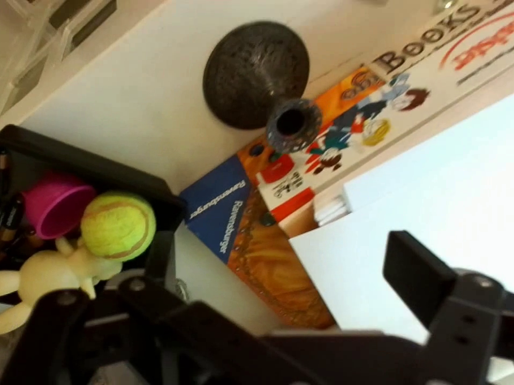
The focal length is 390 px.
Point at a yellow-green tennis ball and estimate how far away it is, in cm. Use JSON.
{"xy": [118, 225], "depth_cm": 31.8}
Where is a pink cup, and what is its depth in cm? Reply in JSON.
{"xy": [59, 205], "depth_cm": 33.4}
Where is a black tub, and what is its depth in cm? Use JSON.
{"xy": [93, 165], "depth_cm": 31.2}
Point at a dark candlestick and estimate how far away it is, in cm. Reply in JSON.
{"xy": [257, 75], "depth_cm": 31.7}
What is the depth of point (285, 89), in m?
0.332
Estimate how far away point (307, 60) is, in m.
0.336
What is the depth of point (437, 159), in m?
0.269
